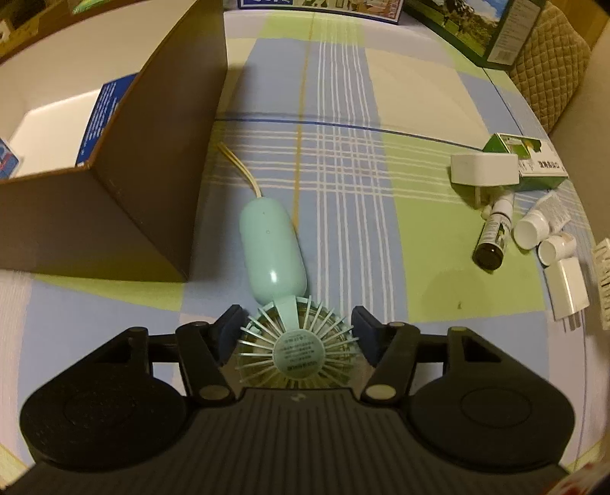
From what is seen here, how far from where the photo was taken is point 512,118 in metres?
0.287

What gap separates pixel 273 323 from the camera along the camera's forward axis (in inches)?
5.15

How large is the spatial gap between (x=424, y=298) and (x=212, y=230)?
15.3 centimetres

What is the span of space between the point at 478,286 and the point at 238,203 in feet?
0.629

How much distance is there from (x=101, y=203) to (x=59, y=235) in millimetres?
51

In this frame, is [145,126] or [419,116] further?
[419,116]

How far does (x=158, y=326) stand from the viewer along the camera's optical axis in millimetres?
159

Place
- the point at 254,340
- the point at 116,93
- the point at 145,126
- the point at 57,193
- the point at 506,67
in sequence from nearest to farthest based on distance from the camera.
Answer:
the point at 57,193 → the point at 145,126 → the point at 254,340 → the point at 116,93 → the point at 506,67

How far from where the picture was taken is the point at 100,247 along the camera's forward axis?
11.8 centimetres

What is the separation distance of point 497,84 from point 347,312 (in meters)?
0.447

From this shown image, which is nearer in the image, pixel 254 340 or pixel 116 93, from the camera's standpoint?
pixel 254 340

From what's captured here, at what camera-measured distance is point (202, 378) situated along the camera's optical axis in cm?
6.5

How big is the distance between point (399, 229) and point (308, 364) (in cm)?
12.3

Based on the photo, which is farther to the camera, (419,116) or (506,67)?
(506,67)

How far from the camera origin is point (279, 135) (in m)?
0.233

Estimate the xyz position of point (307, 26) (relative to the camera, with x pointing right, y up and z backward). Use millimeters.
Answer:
(14, 321, -334)

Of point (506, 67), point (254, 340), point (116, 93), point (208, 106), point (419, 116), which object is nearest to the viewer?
point (254, 340)

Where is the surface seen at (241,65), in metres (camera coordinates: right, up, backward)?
(-0.065, 0.203, -0.278)

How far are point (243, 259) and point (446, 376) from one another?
145 millimetres

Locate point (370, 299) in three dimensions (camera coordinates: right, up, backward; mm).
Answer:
(47, -37, -177)

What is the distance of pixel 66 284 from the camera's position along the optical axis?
6.37 inches

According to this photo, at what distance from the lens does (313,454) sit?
0.042 meters

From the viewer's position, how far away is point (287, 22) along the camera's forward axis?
0.338m
